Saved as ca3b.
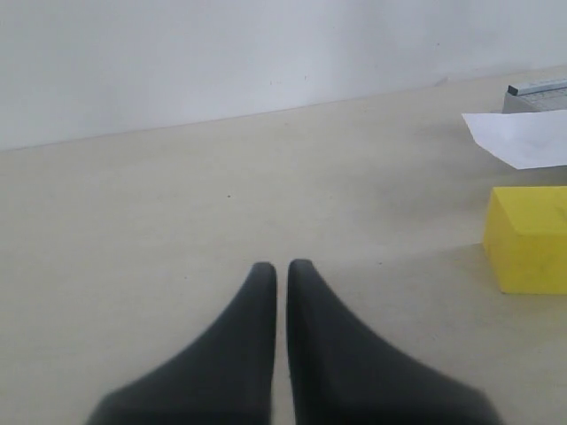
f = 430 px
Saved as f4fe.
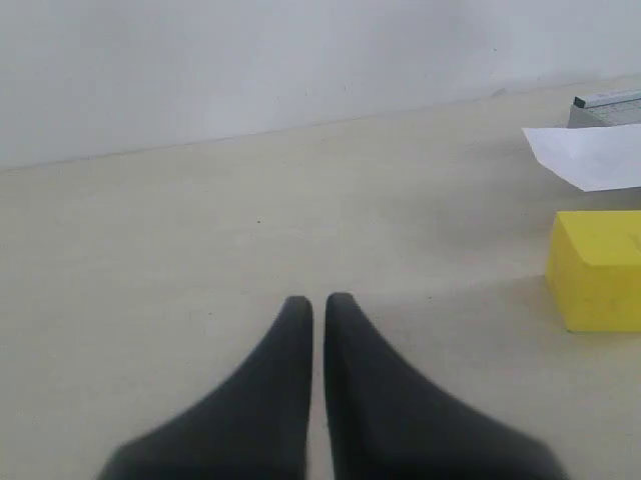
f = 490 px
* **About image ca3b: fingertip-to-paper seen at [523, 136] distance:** 43.3cm
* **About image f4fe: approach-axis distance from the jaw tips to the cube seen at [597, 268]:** 18.0cm
